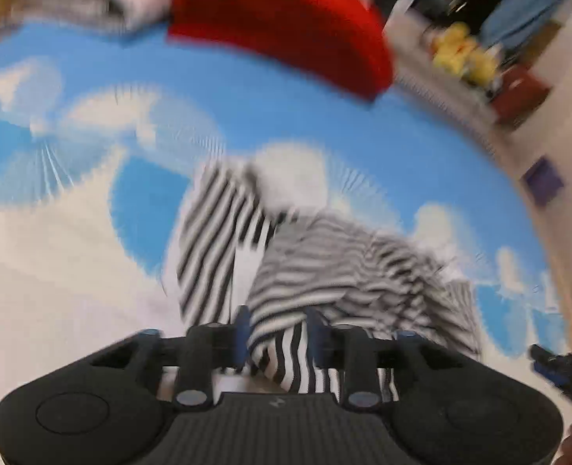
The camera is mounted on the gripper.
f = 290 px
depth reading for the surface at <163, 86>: 45 cm
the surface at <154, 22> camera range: 52 cm
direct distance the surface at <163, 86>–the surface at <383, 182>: 45 cm
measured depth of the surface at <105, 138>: 34 cm
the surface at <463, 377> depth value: 6 cm
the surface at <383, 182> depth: 53 cm
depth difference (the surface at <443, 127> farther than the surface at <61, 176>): 64 cm
